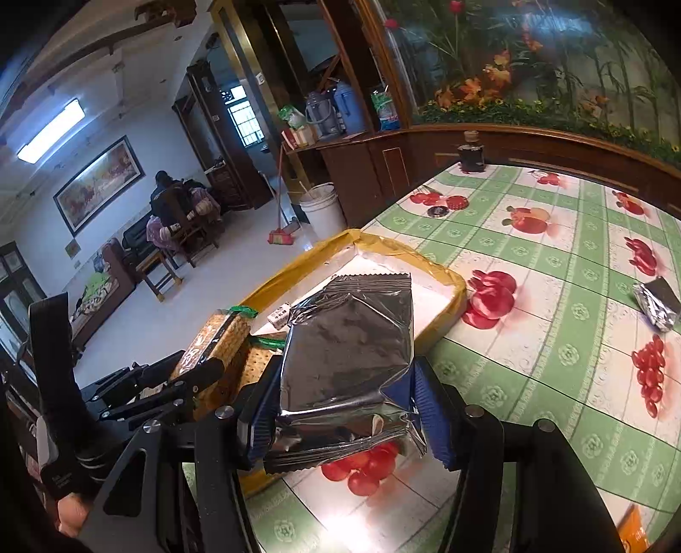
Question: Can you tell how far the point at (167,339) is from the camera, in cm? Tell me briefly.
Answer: The point at (167,339) has a depth from the camera of 180.2 cm.

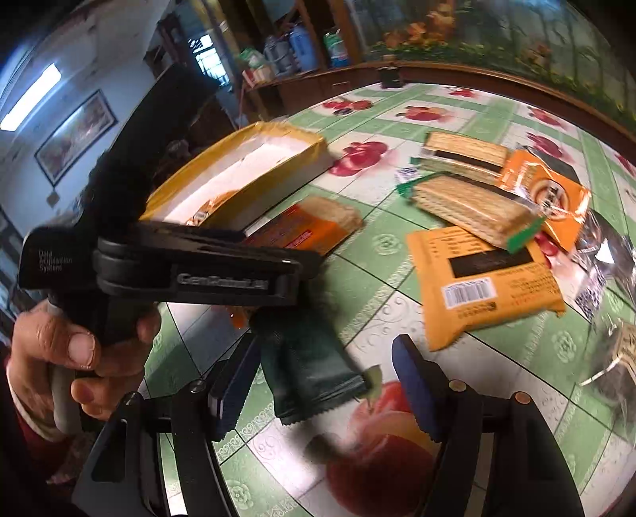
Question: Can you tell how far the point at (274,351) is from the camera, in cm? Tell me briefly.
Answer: The point at (274,351) has a depth from the camera of 14.3 cm.

